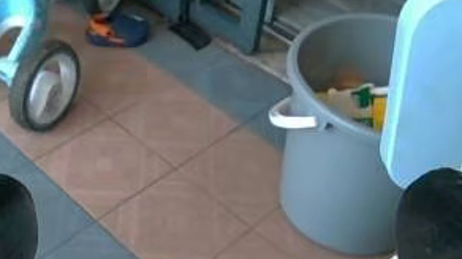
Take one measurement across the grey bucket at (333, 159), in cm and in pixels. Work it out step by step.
Real span ≈ 39.1 cm
Endpoints: (331, 16), (335, 252)
Span in pixels = √((335 − 331)² + (252 − 16)²) = 236 px
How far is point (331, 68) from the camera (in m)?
1.11
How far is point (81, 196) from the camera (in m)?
1.15
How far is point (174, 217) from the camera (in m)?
1.13
